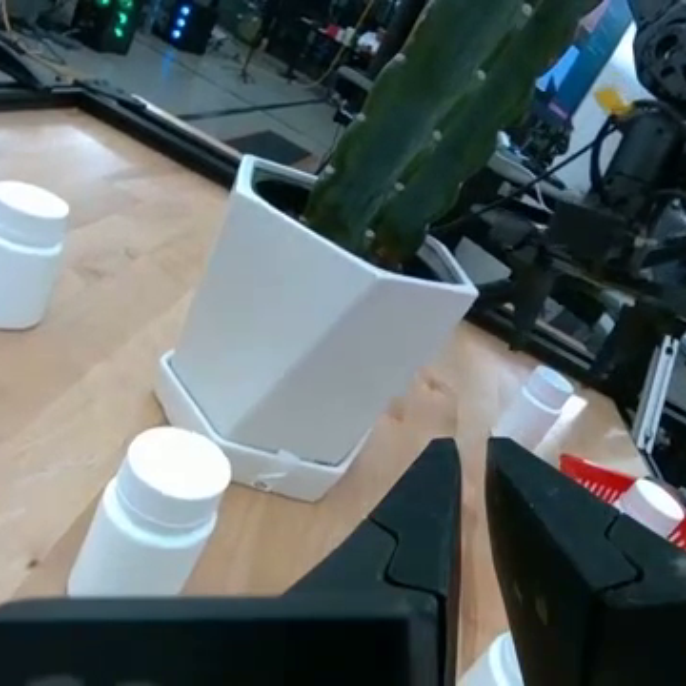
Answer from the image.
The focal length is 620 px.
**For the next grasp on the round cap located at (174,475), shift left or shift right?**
left

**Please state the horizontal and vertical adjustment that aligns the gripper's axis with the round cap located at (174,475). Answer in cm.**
It's 9.0 centimeters left and 5.5 centimeters down.

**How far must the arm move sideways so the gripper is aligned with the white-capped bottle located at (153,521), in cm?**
Probably 9.6 centimeters left.

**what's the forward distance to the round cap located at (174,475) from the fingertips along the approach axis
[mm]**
Approximately 83 millimeters.

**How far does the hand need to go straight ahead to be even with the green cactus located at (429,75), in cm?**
The green cactus located at (429,75): 20.0 centimeters.

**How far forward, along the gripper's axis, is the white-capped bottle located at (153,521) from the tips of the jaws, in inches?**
3.0 inches or so.

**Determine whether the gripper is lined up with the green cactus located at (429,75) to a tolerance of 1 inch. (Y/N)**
N

